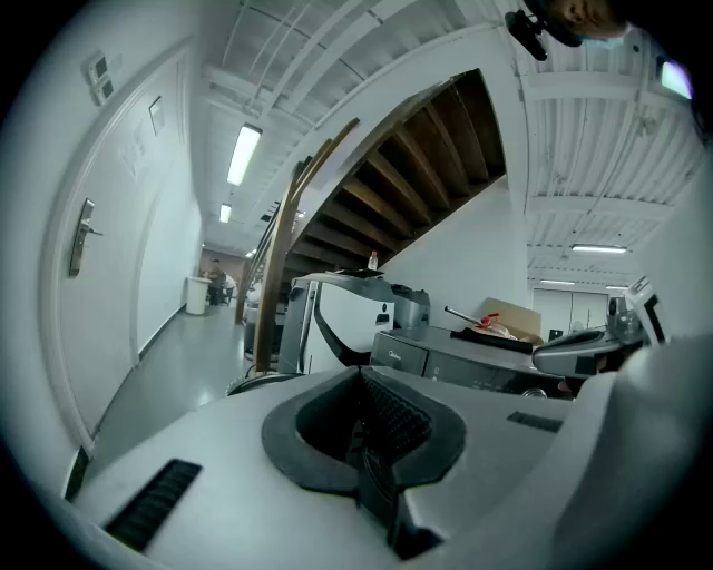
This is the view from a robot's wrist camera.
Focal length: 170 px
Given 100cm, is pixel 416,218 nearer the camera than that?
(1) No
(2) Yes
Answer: (1)
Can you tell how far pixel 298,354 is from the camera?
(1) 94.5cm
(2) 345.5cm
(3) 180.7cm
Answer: (1)
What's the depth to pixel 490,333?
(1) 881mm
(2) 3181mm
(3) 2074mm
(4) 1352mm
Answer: (1)
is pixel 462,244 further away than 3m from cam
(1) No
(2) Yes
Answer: (1)
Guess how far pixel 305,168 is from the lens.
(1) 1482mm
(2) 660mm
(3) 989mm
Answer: (1)
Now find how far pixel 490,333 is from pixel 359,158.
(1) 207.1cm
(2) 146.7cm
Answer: (2)
